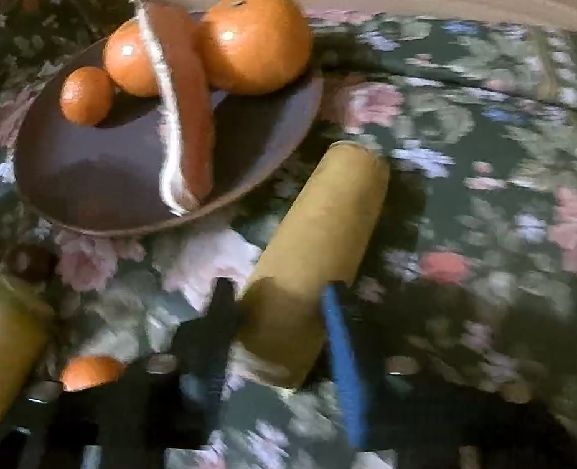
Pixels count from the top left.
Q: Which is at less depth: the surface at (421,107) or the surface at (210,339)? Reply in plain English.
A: The surface at (210,339) is closest.
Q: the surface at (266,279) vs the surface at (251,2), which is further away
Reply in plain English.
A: That would be the surface at (251,2).
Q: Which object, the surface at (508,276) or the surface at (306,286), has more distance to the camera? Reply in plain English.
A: Looks like the surface at (508,276).
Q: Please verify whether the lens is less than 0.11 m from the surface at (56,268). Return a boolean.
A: False
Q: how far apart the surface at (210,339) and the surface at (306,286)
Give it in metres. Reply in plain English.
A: ~0.047 m
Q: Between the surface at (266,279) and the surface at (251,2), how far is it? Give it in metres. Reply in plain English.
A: About 0.144 m, straight-line.
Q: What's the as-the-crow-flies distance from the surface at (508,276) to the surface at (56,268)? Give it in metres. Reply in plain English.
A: That's roughly 0.222 m.
